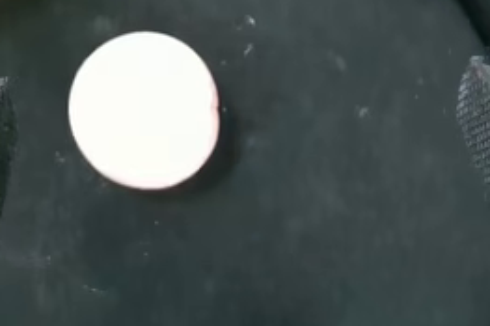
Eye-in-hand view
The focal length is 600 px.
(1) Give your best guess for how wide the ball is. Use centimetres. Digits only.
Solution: 6.5
